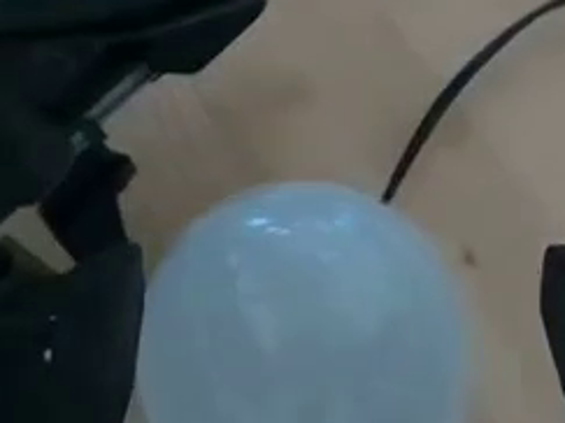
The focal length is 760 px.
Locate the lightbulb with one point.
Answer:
(308, 333)

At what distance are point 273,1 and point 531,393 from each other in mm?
175

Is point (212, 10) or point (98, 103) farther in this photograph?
point (98, 103)

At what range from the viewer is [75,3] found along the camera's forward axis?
8.1 centimetres

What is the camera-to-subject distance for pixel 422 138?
0.925 feet

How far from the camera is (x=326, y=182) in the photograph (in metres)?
0.280

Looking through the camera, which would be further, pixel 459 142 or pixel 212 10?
pixel 459 142

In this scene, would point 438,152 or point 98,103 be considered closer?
point 98,103

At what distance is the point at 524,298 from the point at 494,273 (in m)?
0.013

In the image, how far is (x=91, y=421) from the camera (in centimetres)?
8.8

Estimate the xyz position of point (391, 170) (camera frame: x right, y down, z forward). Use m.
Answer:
(0.040, -0.016, 0.280)

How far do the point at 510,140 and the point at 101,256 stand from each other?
214mm

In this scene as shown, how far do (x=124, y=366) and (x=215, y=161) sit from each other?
19.0 centimetres

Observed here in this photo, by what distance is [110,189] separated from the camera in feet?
0.739

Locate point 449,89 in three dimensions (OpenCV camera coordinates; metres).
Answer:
(0.064, -0.047, 0.287)

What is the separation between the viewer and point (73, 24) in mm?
82

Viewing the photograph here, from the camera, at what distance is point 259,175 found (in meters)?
0.282

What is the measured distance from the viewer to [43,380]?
0.074 meters
